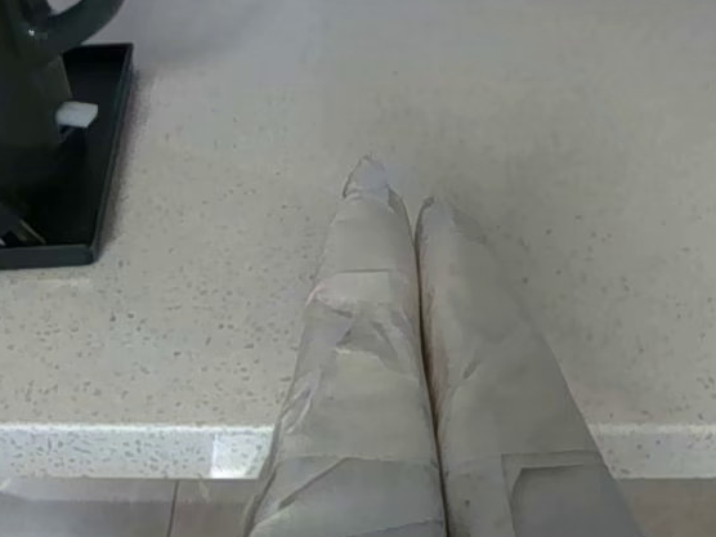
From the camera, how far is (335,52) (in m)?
0.613

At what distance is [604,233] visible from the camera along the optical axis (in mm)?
463

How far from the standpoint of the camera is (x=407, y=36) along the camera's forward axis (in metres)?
0.634

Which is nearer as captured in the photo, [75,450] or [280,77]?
[75,450]

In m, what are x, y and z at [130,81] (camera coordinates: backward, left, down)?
(-0.564, 0.155, -0.127)

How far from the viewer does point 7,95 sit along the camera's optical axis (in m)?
0.436

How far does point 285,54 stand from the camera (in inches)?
23.88

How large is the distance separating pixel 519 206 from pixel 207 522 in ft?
3.065

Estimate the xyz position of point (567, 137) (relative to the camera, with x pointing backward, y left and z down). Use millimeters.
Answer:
(-535, -133, -84)

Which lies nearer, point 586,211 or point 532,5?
point 586,211

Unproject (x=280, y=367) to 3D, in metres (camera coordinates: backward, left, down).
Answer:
(-0.383, 0.036, 0.046)

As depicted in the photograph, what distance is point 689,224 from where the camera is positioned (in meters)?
0.472

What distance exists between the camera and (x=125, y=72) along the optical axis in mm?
561

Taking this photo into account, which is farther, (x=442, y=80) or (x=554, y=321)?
(x=442, y=80)

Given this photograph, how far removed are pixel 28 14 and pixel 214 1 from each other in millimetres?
270

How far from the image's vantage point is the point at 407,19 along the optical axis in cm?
65.7

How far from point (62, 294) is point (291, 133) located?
18.6 cm

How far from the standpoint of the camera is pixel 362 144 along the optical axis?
1.709 feet

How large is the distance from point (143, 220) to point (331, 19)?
0.276m

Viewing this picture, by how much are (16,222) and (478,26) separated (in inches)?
15.19

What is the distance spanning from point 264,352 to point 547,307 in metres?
0.143
